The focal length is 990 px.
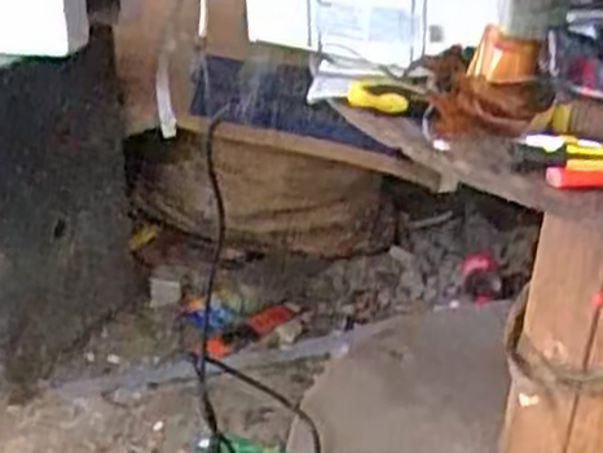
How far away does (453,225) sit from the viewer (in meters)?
1.57

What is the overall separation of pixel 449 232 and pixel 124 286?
0.53 m

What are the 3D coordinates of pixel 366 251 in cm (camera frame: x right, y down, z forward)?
(10.2, 4.0, 156.6)

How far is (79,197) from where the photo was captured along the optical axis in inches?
48.20

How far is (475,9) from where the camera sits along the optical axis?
76.6 centimetres

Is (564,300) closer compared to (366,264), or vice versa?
(564,300)

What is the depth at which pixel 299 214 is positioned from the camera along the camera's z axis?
56.48 inches

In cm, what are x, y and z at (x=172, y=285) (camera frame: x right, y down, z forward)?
(-18.4, 8.4, 141.0)

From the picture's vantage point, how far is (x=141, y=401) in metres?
1.20

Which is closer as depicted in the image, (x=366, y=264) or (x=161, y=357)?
(x=161, y=357)

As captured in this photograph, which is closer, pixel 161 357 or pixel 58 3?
pixel 58 3

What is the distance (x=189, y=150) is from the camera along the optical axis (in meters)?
1.32

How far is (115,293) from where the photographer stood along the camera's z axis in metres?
1.34

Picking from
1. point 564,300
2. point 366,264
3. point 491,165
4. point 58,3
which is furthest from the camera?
point 366,264

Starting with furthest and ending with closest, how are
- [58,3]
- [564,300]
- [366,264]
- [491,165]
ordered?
1. [366,264]
2. [58,3]
3. [564,300]
4. [491,165]

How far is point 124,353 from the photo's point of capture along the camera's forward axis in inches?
50.21

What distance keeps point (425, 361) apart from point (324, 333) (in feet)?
0.59

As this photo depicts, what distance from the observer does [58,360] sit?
120.8 centimetres

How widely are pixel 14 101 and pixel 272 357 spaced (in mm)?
474

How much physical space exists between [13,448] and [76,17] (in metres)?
0.49

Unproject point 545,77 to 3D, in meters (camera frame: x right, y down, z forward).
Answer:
(0.167, -0.102, 0.694)

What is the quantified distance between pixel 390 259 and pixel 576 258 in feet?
2.06

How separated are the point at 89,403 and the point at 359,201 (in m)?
0.52
